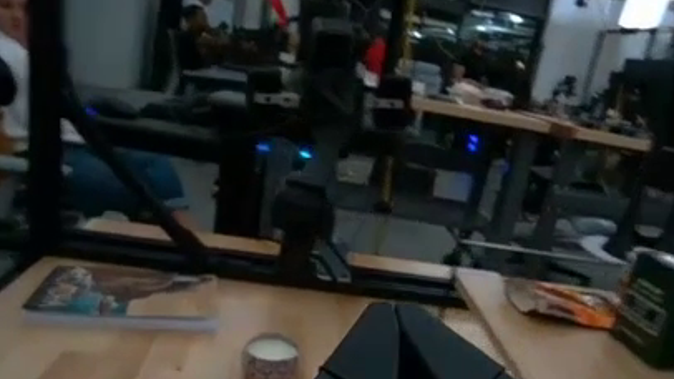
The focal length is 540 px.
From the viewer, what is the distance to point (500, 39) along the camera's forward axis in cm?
526.2

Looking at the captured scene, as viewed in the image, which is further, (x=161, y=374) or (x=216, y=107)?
(x=216, y=107)

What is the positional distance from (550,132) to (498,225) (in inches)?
21.49

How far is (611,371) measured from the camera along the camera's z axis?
0.410m

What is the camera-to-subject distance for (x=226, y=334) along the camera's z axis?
64.0 cm

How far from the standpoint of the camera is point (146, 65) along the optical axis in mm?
5349

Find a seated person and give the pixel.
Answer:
(17, 55)

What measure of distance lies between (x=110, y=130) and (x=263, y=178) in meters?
0.368

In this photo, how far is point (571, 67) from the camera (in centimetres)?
544.8

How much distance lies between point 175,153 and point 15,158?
1.122 metres

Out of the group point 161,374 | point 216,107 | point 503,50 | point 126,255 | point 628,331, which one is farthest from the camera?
point 503,50

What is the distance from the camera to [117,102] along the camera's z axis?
122.5 cm

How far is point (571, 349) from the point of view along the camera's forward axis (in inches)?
17.12

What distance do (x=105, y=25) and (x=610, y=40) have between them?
15.856 feet

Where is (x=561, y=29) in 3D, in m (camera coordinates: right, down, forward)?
(2.219, -1.570, 5.405)

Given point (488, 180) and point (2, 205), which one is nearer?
point (2, 205)

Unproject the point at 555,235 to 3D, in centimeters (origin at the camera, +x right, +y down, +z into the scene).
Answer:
(111.3, 23.6, 271.8)

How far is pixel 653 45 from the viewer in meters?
5.132
